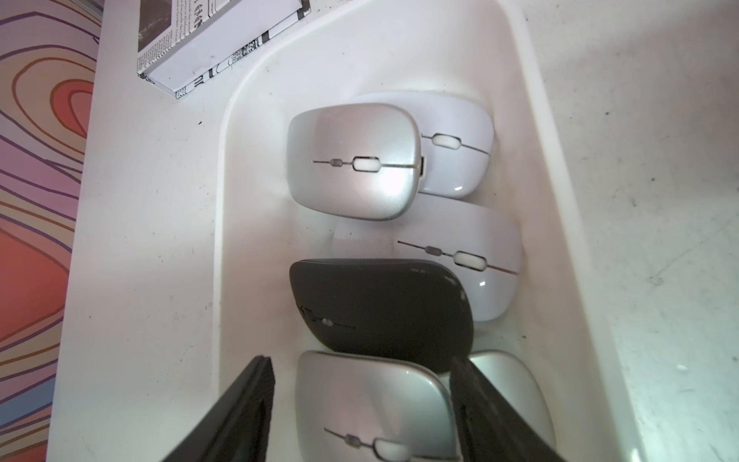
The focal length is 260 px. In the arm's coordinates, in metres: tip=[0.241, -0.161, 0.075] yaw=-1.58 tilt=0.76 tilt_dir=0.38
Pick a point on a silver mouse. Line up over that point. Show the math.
Silver mouse: pixel (371, 404)
Spot straight below the gripper: (387, 359)
Gap right in the picture ≈ -0.008 m
Gap up in the picture ≈ -0.018 m
Picture right, in the arm's axes = (cos(yaw), sin(yaw)) = (cos(-1.58), sin(-1.58)) = (-0.009, -1.000)
Picture up, in the arm's axes = (-sin(yaw), cos(yaw)) = (1.000, -0.009)
Move = gap right × picture right + gap up × picture up = -0.008 × (-0.009, -1.000) + (-0.018) × (1.000, -0.009) = (-0.018, 0.008) m
New position = tip + move = (0.241, -0.161) + (-0.018, 0.008) = (0.223, -0.153) m
Distance to move = √((-0.018)² + 0.008²) = 0.01970 m
Already lined up (within 0.02 m)? 0.01970 < 0.02, so yes
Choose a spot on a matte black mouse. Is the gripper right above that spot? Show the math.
Matte black mouse: pixel (379, 308)
Spot straight below the gripper: (387, 359)
Gap right in the picture ≈ -0.004 m
Gap up in the picture ≈ 0.020 m
Picture right, in the arm's axes = (cos(yaw), sin(yaw)) = (cos(-1.58), sin(-1.58)) = (-0.009, -1.000)
Picture up, in the arm's axes = (-sin(yaw), cos(yaw)) = (1.000, -0.009)
Move = gap right × picture right + gap up × picture up = -0.004 × (-0.009, -1.000) + 0.020 × (1.000, -0.009) = (0.020, 0.004) m
New position = tip + move = (0.241, -0.161) + (0.020, 0.004) = (0.261, -0.157) m
Distance to move = √(0.020² + 0.004²) = 0.02040 m
Lined up (within 0.02 m)? 0.02040 ≥ 0.02, so no
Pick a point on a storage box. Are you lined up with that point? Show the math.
Storage box: pixel (223, 240)
Spot straight below the gripper: (387, 359)
Gap right in the picture ≈ -0.085 m
Gap up in the picture ≈ 0.053 m
Picture right, in the arm's axes = (cos(yaw), sin(yaw)) = (cos(-1.58), sin(-1.58)) = (-0.009, -1.000)
Picture up, in the arm's axes = (-sin(yaw), cos(yaw)) = (1.000, -0.009)
Move = gap right × picture right + gap up × picture up = -0.085 × (-0.009, -1.000) + 0.053 × (1.000, -0.009) = (0.054, 0.085) m
New position = tip + move = (0.241, -0.161) + (0.054, 0.085) = (0.295, -0.076) m
Distance to move = √(0.054² + 0.085²) = 0.101 m
Lined up (within 0.02 m)? 0.101 ≥ 0.02, so no
